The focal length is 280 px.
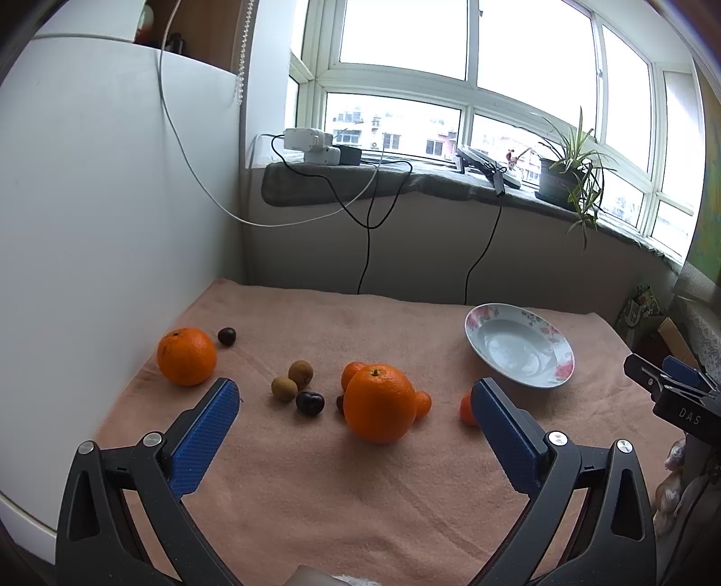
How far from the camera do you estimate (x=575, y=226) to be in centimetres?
51.0

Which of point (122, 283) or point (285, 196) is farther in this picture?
point (285, 196)

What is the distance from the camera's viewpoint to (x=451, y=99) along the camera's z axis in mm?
955

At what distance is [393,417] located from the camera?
0.681 feet

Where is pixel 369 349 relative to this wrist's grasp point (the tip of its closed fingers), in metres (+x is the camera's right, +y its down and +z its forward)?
(0.019, 0.028, 0.220)

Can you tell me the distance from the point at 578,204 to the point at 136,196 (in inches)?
29.36

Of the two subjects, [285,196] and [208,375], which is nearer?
[208,375]

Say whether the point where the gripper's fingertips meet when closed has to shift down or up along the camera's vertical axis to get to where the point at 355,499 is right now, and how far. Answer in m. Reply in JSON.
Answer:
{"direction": "down", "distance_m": 0.128}

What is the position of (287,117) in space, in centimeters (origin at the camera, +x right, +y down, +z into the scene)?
(-26.9, -72.3, 90.4)

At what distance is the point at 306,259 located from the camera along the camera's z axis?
580 mm

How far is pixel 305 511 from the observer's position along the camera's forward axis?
170 mm

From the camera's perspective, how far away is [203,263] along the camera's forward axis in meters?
0.413

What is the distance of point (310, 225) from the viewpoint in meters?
0.543

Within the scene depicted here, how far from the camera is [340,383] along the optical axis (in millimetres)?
300

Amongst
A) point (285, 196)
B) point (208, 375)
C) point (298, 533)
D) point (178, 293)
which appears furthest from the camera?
point (285, 196)

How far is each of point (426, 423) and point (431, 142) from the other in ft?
4.199

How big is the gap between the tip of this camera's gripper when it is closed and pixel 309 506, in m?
0.142

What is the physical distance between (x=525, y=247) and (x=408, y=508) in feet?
1.915

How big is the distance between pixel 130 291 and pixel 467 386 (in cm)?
41.2

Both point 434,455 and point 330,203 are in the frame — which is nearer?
point 434,455

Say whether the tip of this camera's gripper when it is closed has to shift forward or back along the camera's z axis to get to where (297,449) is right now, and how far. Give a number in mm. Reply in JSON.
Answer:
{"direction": "forward", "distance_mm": 91}

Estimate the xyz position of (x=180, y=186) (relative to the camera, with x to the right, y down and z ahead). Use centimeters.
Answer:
(-24.4, -15.8, 30.7)

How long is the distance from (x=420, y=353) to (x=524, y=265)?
410 mm

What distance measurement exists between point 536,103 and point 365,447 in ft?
5.367

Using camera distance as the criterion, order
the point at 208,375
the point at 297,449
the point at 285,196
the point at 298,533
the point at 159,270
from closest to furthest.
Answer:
the point at 298,533 → the point at 297,449 → the point at 208,375 → the point at 159,270 → the point at 285,196

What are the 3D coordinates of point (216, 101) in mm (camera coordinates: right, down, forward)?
(-229, -329, 329)

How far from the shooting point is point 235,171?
473mm
